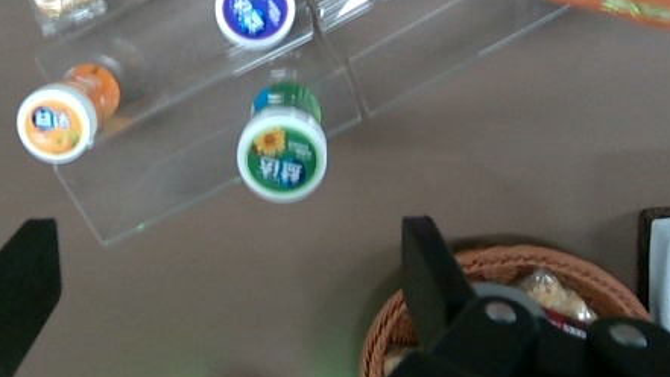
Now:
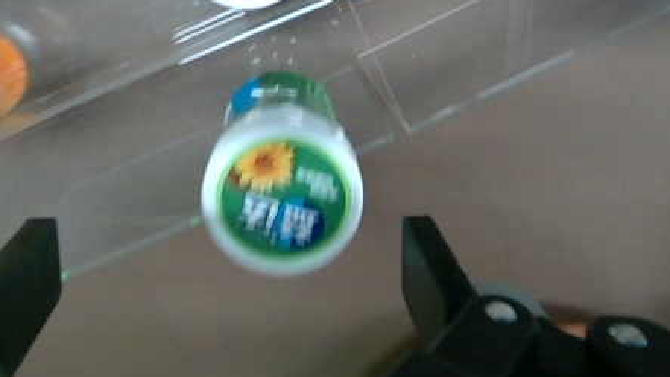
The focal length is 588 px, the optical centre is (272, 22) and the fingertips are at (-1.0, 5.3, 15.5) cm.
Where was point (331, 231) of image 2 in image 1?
[310, 176]
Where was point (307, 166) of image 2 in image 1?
[293, 141]
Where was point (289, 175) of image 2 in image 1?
[284, 146]
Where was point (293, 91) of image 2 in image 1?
[289, 96]
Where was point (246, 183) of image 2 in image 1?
[260, 152]
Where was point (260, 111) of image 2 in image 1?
[268, 110]
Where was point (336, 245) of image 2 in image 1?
[314, 184]
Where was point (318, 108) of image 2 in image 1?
[303, 106]
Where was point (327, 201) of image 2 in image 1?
[306, 159]
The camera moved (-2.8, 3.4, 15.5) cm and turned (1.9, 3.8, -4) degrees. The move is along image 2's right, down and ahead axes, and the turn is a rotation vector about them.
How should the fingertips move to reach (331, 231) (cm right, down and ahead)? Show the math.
Same point in image 1: (310, 176)
Lens distortion: small
Corrected for the turn = (310, 176) rotated by (-1.9, -3.8, 4) degrees = (260, 198)
Disparity in x = 260 - 331 = -71 px
Pixels from centre = 260 - 272 = -12 px
Depth = (focal length * move right - pixels from centre * move ahead) / disparity = (588 * (-2.8) - (-12) * 15.5) / (-71) = (-1646.4 - (-186)) / (-71) = -1460.4 / (-71) = 20.6 cm
Right of the camera = (x - centre x) * depth / focal length = (331 - 272) * 20.6 / 588 = 2.1 cm
Down from the camera = (y - centre y) * depth / focal length = (231 - 22) * 20.6 / 588 = 7.3 cm
From the fingertips = (right, down, depth) - fingertips = (2.1, 7.3, 20.6) - (-1.0, 5.3, 15.5) = (3.1, 2.0, 5.1) cm
Is that point where the fingertips would close? no
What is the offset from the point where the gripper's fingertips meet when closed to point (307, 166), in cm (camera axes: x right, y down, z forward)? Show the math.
Same point in image 1: (293, 141)
Lens distortion: small
Corrected for the turn = (293, 141) rotated by (-1.9, -3.8, 4) degrees = (245, 161)
Disparity in x = 245 - 307 = -62 px
Pixels from centre = 245 - 272 = -27 px
Depth = (focal length * move right - pixels from centre * move ahead) / disparity = (588 * (-2.8) - (-27) * 15.5) / (-62) = (-1646.4 - (-418.5)) / (-62) = -1227.9 / (-62) = 19.8 cm
Right of the camera = (x - centre x) * depth / focal length = (307 - 272) * 19.8 / 588 = 1.2 cm
Down from the camera = (y - centre y) * depth / focal length = (166 - 22) * 19.8 / 588 = 4.8 cm
From the fingertips = (right, down, depth) - fingertips = (1.2, 4.8, 19.8) - (-1.0, 5.3, 15.5) = (2.2, -0.5, 4.3) cm
Is that point where the fingertips would close? no
